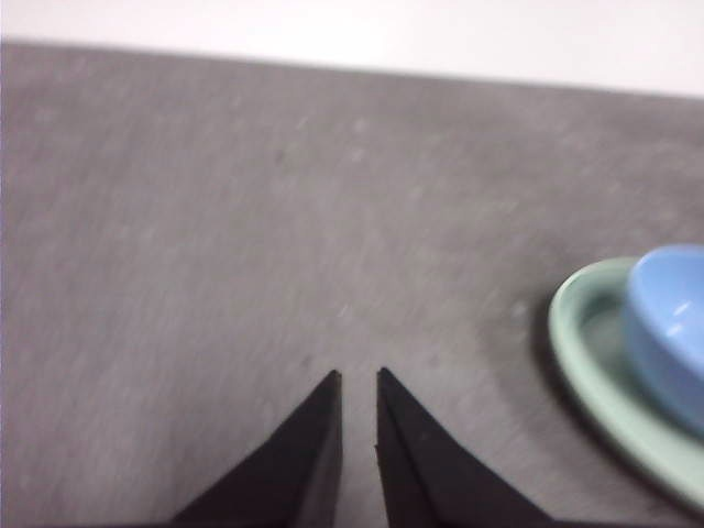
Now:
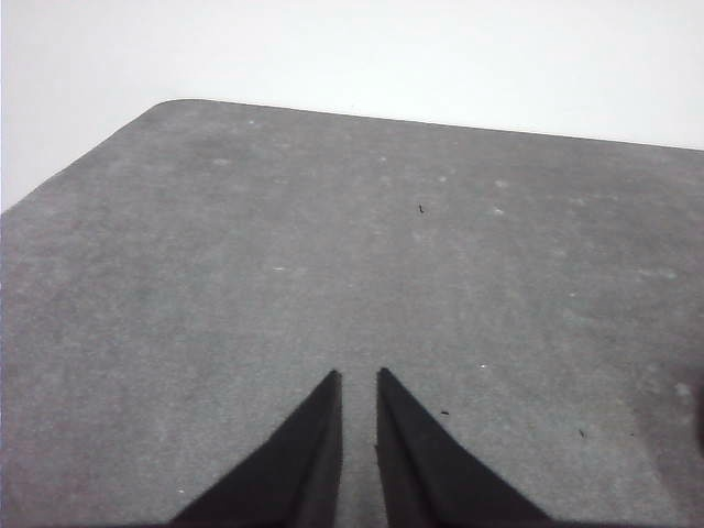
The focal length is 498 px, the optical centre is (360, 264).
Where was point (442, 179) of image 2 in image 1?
[300, 124]
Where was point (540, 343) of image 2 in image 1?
[397, 282]
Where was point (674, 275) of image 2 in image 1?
[513, 207]
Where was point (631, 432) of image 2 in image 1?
[475, 353]
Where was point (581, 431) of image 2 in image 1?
[432, 358]
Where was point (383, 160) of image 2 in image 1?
[237, 104]
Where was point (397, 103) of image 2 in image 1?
[248, 41]
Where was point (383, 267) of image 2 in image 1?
[242, 222]
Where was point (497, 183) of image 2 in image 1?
[356, 125]
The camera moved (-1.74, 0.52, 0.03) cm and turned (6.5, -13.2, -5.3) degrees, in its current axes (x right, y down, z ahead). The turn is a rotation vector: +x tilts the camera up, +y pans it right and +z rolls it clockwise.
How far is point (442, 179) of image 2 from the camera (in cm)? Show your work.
In image 1: (300, 124)
Lens distortion: small
Corrected for the turn = (300, 124) rotated by (-6.5, 13.2, 5.3) degrees = (426, 184)
Shift in x = 426 − 442 = -16 px
Pixels from centre = 426 − 360 = 66 px
Depth = (focal length × move right − pixels from centre × move ahead) ÷ shift = (498 × (-1.74) − 66 × 0.03) ÷ (-16) = (-866.52 − 1.98) ÷ (-16) = -868.5 ÷ (-16) = 54.3 cm
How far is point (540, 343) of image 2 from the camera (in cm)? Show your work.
In image 1: (397, 282)
Lens distortion: small
Corrected for the turn = (397, 282) rotated by (-6.5, 13.2, 5.3) degrees = (513, 350)
Shift in x = 513 − 540 = -27 px
Pixels from centre = 513 − 360 = 153 px
Depth = (focal length × move right − pixels from centre × move ahead) ÷ shift = (498 × (-1.74) − 153 × 0.03) ÷ (-27) = (-866.52 − 4.59) ÷ (-27) = -871.11 ÷ (-27) = 32.3 cm
